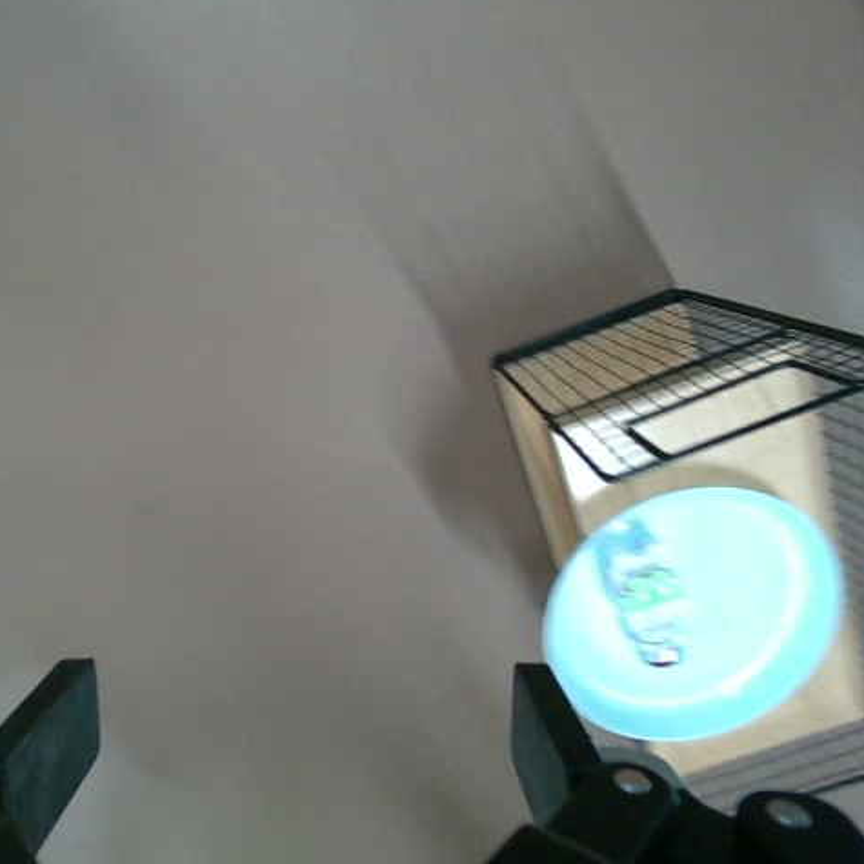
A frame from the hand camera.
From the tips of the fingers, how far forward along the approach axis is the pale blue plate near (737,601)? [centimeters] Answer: 29.0 centimeters
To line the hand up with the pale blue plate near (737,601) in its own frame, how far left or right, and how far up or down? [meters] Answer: right by 0.264 meters / down by 0.072 meters
